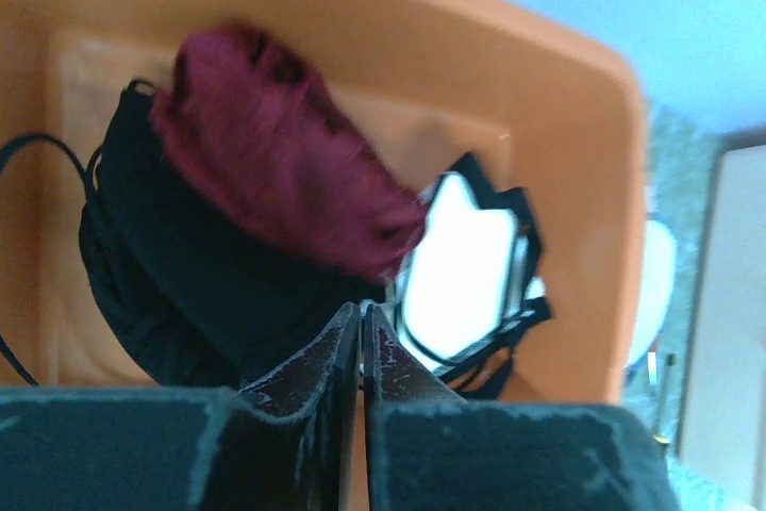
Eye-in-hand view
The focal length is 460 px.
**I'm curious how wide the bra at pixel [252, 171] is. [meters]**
0.080 m.

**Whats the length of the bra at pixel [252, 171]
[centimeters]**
15.1 cm.

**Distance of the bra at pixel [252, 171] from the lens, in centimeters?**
22.2 cm.

